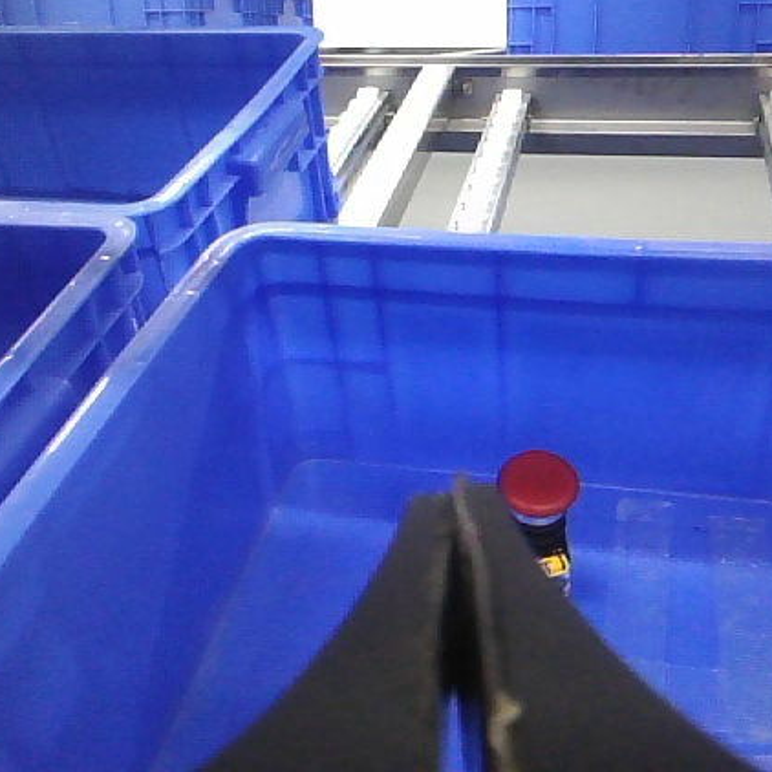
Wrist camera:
Input: If the image were rotated by two quarter turns, would the red button at (x=538, y=480) sit on the right or left?
(A) right (B) left
Output: B
Input: Which way, right or left, would I slide the gripper in a photo edit to move it away from the red button at (x=538, y=480)?
(A) right (B) left
Output: B
